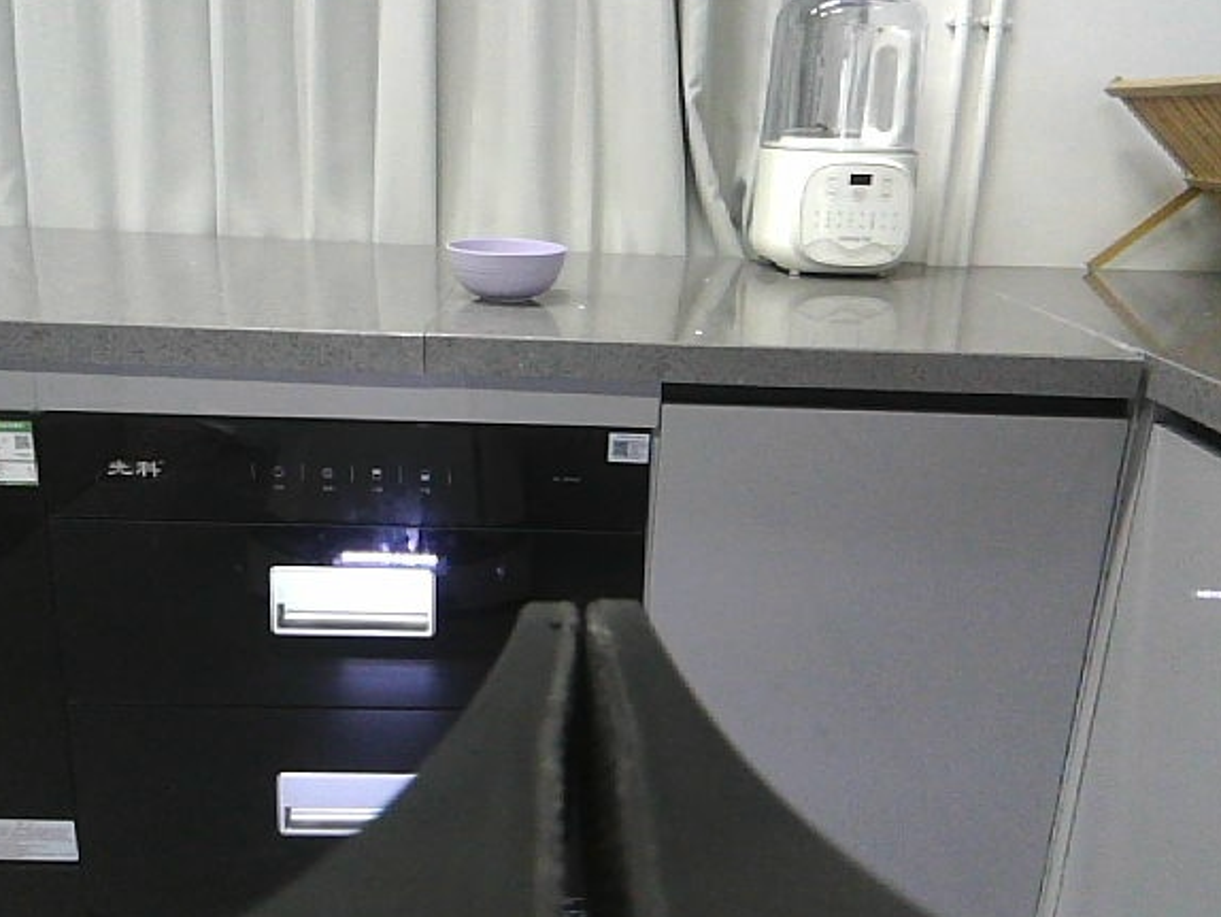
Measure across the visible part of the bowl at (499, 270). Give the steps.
Actual span ≈ 11.1 cm
Edge pixels: (454, 270), (558, 270)
Apparent span = 558 − 454 = 104 px
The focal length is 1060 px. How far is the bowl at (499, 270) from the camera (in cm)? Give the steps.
Distance from the camera = focal length × actual span ÷ apparent span = 1060 × 11.1 ÷ 104 = 113.1 cm
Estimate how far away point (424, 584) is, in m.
1.075
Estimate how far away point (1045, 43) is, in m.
1.535
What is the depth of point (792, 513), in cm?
105.5
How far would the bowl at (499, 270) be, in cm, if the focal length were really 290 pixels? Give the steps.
Distance from the camera = focal length × actual span ÷ apparent span = 290 × 11.1 ÷ 104 = 31.0 cm
